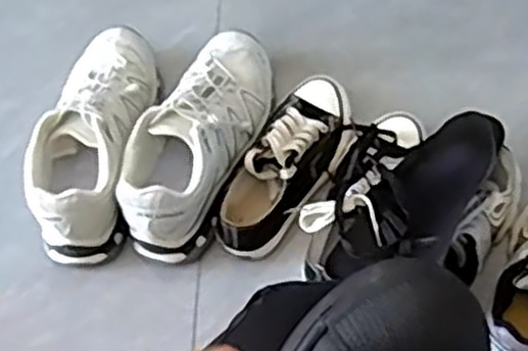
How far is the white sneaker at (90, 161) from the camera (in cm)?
87.7
